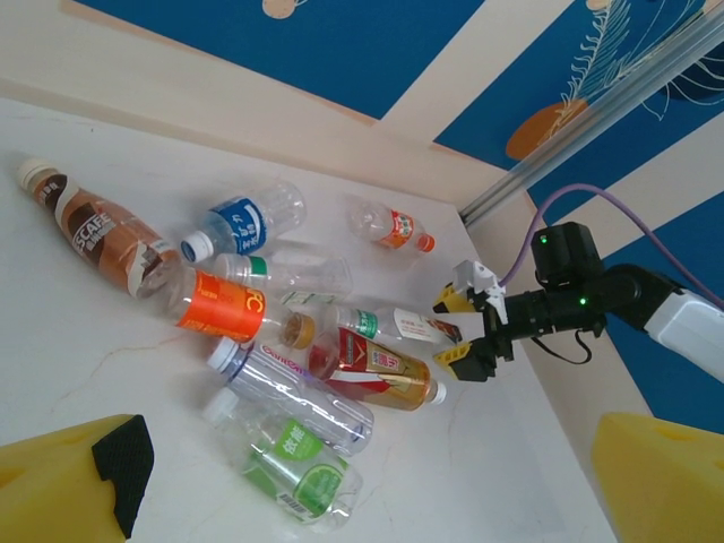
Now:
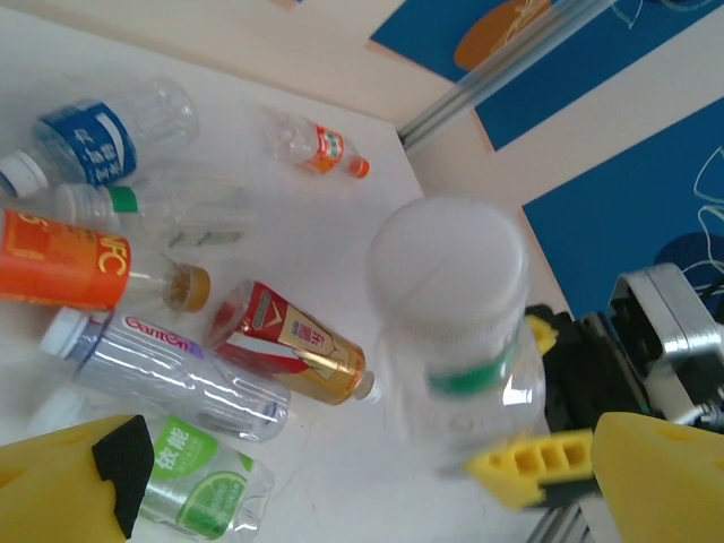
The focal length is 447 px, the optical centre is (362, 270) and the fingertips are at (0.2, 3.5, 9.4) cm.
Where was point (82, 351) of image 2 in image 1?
[233, 368]
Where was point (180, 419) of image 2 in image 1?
[298, 421]
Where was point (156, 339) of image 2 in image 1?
[281, 363]
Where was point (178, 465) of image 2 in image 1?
[296, 452]
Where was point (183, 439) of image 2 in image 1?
[301, 435]
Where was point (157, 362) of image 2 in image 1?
[282, 380]
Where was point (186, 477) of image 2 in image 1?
[302, 462]
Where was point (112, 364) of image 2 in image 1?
[253, 379]
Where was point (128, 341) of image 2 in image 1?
[264, 362]
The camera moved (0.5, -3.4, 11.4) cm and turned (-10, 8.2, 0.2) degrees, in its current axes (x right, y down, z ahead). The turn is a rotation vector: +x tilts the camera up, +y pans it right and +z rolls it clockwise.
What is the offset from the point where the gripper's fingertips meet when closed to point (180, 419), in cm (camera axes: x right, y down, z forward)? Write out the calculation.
Match in image 1: (298, 421)
Lens distortion: small
Without the rotation = (298, 421) rotated by (10, -8.2, -0.2) degrees = (235, 342)
Disparity in y = 342 − 419 = -77 px
Pixels from centre = 342 − 270 = 72 px
Depth = (focal length × move down − pixels from centre × move ahead) / disparity = (447 × (-3.4) − 72 × 11.4) / (-77) = (-1519.8 − 820.8) / (-77) = -2340.6 / (-77) = 30.4 cm
Right of the camera = (x − centre x) × depth / focal length = (180 − 362) × 30.4 / 447 = -12.4 cm
Down from the camera = (y − centre y) × depth / focal length = (419 − 270) × 30.4 / 447 = 10.1 cm
Offset = (right, down, depth) − fingertips = (-12.4, 10.1, 30.4) − (0.2, 3.5, 9.4) = (-12.6, 6.6, 21.0) cm
If I closed now, would that point be between the fingertips? no
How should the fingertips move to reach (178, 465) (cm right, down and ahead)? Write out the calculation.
Match in image 1: (296, 452)
Lens distortion: small
Without the rotation = (296, 452) rotated by (10, -8.2, -0.2) degrees = (235, 371)
Disparity in y = 371 − 465 = -94 px
Pixels from centre = 371 − 270 = 101 px
Depth = (focal length × move down − pixels from centre × move ahead) / disparity = (447 × (-3.4) − 101 × 11.4) / (-94) = (-1519.8 − 1151.4) / (-94) = -2671.2 / (-94) = 28.4 cm
Right of the camera ≈ -11.9 cm
Down from the camera ≈ 12.5 cm
Offset = (right, down, depth) − fingertips = (-11.9, 12.5, 28.4) − (0.2, 3.5, 9.4) = (-12.1, 9.0, 19.0) cm
If I closed now, would that point be between the fingertips? no
